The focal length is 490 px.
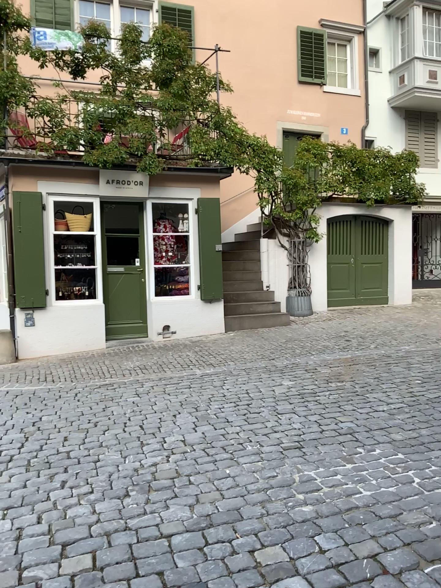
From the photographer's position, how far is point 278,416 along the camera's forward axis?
414 centimetres

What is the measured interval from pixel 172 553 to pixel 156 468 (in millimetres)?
926

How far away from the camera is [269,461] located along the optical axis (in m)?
3.23

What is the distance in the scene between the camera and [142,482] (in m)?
3.00

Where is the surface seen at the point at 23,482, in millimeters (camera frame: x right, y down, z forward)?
(-1251, 1199, 3076)

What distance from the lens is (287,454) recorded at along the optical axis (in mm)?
3326

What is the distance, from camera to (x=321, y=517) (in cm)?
254

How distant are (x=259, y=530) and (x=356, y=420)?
5.85 feet

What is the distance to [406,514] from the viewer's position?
8.30 feet

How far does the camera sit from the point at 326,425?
153 inches

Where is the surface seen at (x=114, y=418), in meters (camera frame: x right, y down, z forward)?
(-0.93, 1.09, 4.24)

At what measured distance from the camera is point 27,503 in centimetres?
281

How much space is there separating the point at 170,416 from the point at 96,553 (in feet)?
6.39

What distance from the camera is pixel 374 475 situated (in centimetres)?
297

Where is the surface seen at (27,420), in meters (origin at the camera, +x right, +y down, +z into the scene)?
(-1.69, 1.12, 4.25)
